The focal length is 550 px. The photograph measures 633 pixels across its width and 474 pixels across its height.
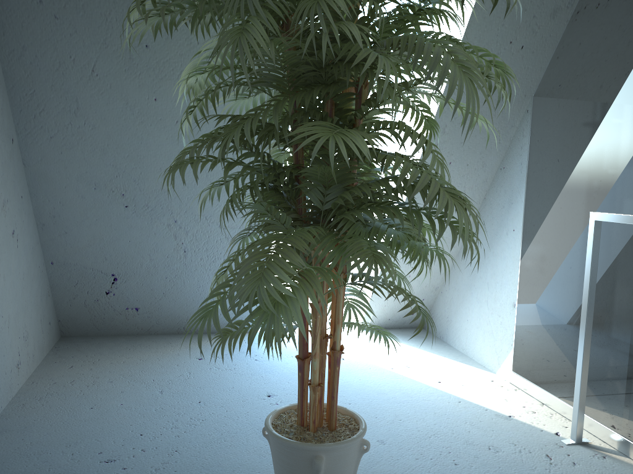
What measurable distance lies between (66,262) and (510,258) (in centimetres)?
220

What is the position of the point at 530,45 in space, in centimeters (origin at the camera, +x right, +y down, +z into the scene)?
(92, -82, 234)

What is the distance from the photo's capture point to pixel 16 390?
2.30 meters

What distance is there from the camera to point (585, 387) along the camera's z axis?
6.60 ft

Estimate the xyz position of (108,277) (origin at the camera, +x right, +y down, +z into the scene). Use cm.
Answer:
(-109, 21, 287)

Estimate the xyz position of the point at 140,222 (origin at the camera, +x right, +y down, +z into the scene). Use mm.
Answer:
(-854, -70, 2654)

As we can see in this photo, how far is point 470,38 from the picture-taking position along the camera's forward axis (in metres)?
2.28

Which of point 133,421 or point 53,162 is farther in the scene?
point 53,162

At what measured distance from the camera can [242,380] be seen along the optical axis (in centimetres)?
255

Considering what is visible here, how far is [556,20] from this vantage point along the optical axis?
229 centimetres

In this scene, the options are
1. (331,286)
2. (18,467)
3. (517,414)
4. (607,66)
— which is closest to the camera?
(331,286)

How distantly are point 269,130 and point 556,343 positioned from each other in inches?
65.8

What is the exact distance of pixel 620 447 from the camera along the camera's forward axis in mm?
1979

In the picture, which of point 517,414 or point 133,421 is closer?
point 133,421

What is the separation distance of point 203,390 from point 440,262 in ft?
5.00

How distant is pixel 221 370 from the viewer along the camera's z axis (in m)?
2.68

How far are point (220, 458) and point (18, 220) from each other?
1317 millimetres

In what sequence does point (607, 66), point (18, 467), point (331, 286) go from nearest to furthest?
1. point (331, 286)
2. point (18, 467)
3. point (607, 66)

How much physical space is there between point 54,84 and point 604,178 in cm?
214

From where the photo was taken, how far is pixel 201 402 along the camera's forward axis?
89.8 inches

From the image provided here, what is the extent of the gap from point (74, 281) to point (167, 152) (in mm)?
957

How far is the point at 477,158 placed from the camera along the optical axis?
2725 mm
